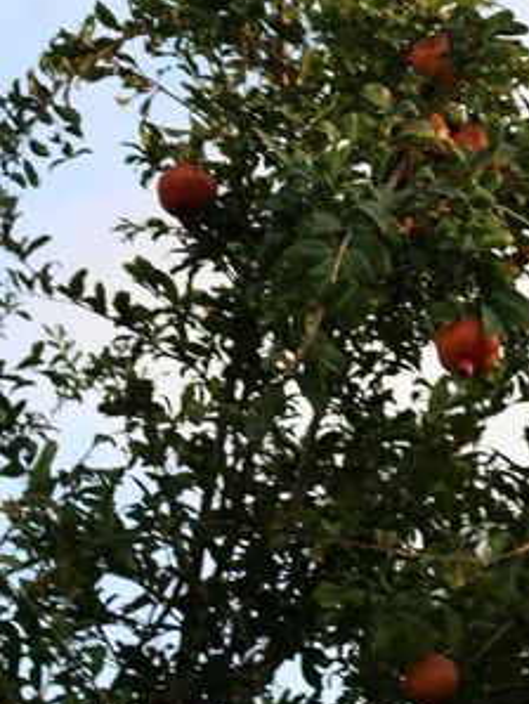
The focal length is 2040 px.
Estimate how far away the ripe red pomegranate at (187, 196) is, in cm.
603.5
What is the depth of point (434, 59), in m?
5.773
